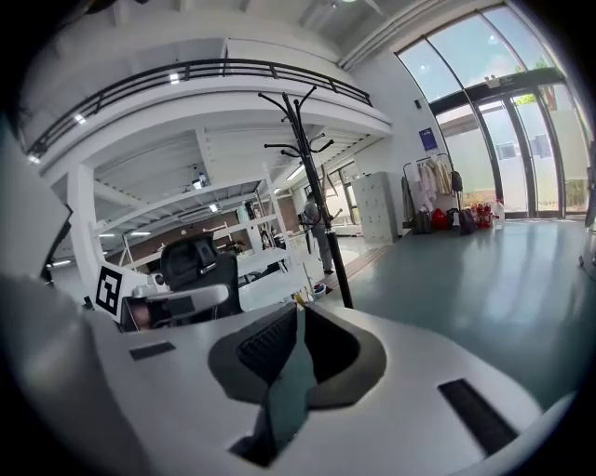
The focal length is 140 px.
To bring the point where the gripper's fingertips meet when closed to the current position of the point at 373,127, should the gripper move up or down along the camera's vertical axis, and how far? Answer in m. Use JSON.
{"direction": "up", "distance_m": 2.246}

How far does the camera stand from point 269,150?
9.429ft

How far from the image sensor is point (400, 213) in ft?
10.44

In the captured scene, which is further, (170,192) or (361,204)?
(361,204)

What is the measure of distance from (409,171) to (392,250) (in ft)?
6.25

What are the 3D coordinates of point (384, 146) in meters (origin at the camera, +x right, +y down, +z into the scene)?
(2.187, -2.296, 2.936)

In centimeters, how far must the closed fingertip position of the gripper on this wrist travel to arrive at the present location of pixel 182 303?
12.3

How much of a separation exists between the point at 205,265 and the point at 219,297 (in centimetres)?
53.3

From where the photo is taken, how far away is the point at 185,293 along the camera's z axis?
0.411 feet

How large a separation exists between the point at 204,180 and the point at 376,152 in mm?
3974

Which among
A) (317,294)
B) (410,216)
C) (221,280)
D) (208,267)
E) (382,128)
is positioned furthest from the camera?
(410,216)

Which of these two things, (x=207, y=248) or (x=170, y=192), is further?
(x=170, y=192)

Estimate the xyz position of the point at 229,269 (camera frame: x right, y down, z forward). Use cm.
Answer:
(-41.5, 20.2, 78.1)

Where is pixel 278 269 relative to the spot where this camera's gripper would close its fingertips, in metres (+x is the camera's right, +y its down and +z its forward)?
(-0.317, 0.492, 2.121)

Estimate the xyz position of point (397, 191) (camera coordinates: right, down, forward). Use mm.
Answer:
(2510, -1141, 3088)

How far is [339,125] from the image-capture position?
2.01 meters

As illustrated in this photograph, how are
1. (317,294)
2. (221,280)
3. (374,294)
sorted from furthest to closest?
(317,294)
(374,294)
(221,280)

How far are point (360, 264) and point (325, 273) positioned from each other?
72.8 centimetres

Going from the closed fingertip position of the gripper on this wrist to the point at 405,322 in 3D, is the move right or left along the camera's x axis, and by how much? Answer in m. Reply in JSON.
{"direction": "right", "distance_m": 0.934}

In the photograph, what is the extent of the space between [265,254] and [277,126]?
7.170ft

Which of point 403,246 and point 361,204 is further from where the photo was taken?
point 361,204

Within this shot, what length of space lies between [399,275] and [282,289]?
152.7 centimetres

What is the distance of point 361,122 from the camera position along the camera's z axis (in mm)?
2062

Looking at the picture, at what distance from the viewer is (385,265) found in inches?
80.49

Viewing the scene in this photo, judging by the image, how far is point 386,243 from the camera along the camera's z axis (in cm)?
341.7

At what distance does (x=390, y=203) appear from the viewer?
126.83 inches

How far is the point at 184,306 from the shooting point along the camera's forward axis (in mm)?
120
